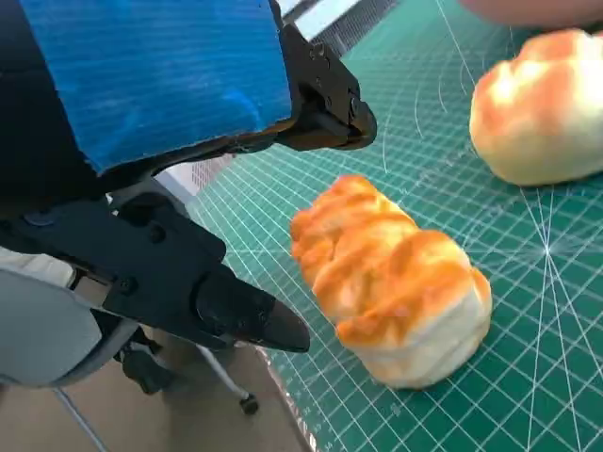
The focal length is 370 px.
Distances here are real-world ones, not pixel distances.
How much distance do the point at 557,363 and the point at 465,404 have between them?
3.5 centimetres

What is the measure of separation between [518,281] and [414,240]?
59 millimetres

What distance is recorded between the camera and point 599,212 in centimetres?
15.6

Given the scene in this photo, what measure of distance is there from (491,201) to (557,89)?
5.9cm

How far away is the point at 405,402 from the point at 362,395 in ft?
0.066

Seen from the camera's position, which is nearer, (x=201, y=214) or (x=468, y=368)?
(x=468, y=368)

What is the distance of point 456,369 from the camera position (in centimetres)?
14.6

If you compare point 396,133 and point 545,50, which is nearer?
point 545,50

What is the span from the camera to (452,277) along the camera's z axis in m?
0.122

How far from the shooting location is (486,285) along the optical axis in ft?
0.437

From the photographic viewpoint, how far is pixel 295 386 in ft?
0.604

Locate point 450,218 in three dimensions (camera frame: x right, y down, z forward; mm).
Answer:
(81, -5, 199)

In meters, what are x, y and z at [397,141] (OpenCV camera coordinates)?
(0.073, -0.065, 0.277)

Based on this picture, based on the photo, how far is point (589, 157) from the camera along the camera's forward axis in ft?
0.518

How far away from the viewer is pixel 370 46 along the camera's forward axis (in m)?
0.432

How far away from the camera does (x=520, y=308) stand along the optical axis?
0.148 meters

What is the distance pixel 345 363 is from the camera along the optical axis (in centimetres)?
17.7

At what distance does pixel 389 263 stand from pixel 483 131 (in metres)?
0.097

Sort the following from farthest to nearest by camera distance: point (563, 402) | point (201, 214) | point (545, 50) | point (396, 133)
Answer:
point (201, 214) → point (396, 133) → point (545, 50) → point (563, 402)

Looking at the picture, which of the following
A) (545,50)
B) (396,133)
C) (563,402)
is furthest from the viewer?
(396,133)

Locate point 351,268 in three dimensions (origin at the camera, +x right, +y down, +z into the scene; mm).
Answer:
(20, 16, 144)

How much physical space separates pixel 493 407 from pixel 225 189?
330 millimetres

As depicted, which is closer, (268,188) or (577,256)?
(577,256)
